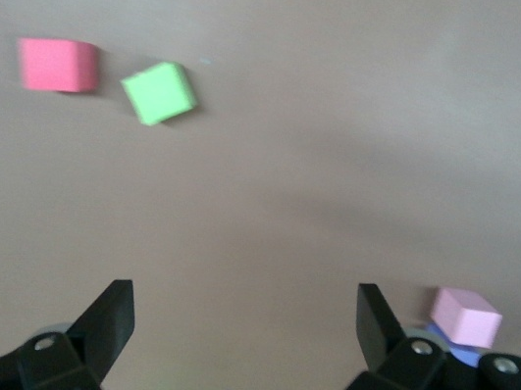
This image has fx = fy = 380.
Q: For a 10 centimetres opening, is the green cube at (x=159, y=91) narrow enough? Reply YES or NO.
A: YES
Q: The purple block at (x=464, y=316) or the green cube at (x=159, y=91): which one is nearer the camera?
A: the green cube
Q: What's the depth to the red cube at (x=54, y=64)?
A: 18.0 inches
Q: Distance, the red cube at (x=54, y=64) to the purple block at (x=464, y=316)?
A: 26.0 inches
